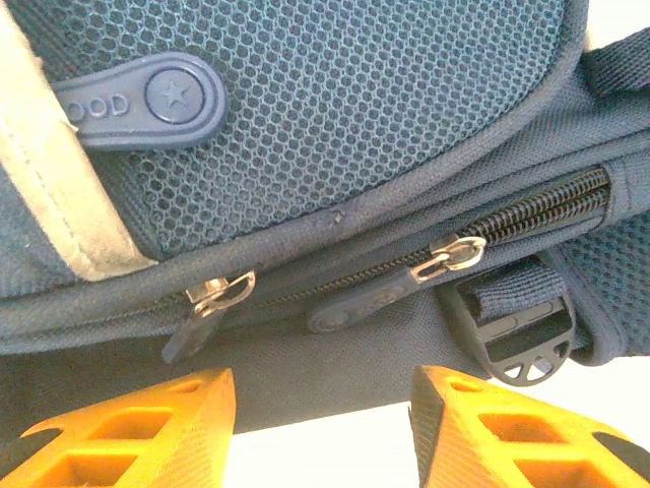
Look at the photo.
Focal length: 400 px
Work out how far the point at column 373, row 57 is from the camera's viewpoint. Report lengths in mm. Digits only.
87
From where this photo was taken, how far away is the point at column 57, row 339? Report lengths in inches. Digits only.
3
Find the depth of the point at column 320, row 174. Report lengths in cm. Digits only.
8
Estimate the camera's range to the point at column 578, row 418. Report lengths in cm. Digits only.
7
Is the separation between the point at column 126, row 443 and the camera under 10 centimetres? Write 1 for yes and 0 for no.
1
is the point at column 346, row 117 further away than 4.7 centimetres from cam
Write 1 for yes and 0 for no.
1
